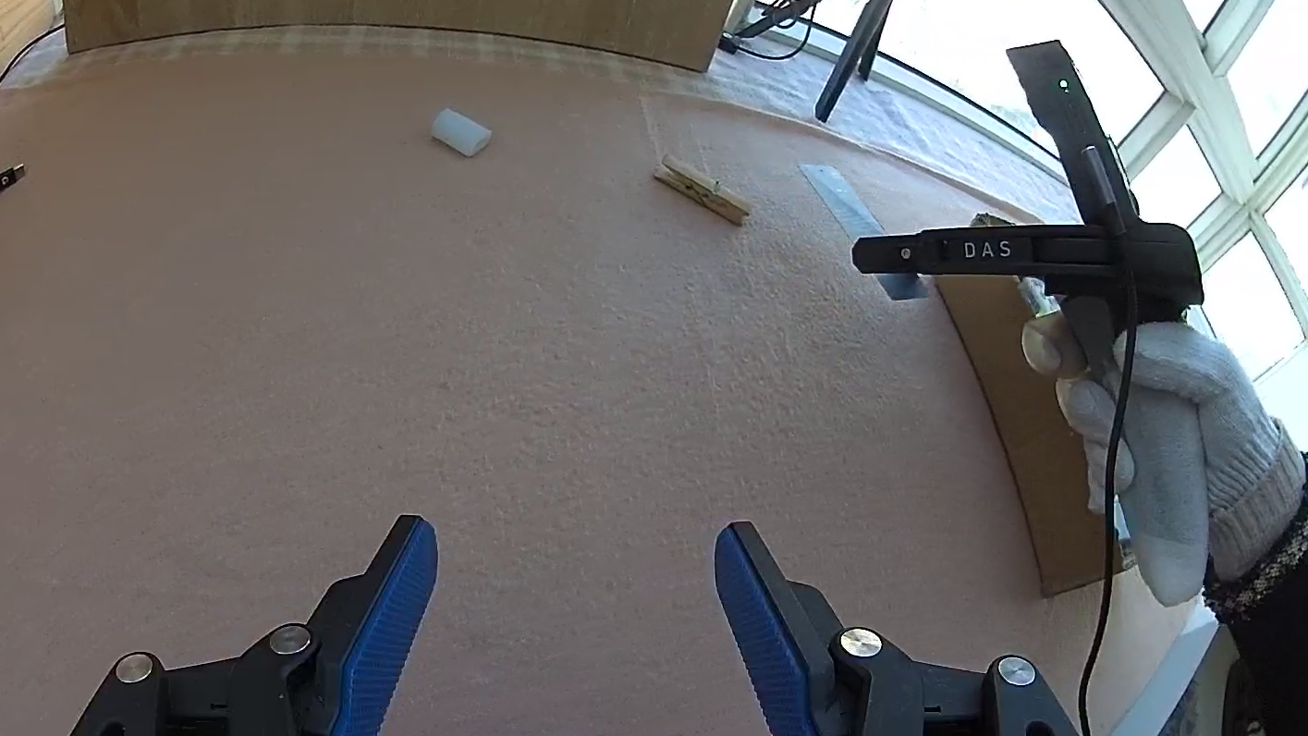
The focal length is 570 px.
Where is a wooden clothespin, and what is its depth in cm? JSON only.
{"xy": [683, 177], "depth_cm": 31.4}
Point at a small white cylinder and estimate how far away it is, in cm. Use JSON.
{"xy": [452, 128], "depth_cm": 28.5}
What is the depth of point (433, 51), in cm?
34.4
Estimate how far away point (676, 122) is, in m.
0.359
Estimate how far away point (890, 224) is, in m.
0.376
